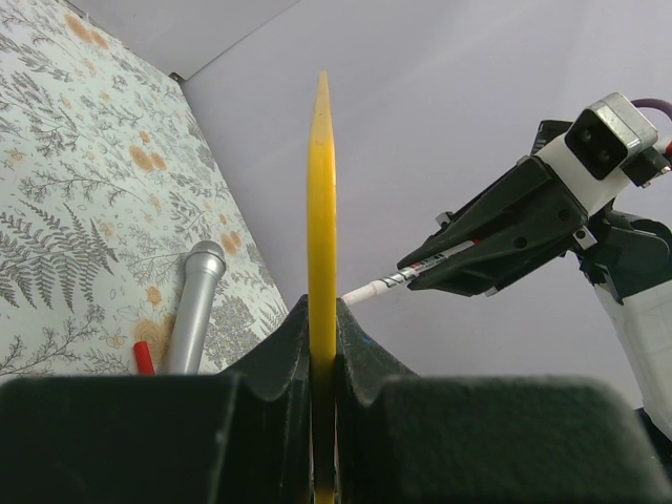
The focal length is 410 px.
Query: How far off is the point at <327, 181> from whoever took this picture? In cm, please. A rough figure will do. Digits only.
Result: 9
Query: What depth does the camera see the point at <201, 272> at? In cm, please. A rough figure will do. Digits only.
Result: 47
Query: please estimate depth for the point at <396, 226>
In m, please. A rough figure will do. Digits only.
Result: 0.75
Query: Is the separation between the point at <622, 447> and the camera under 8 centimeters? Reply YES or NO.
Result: YES
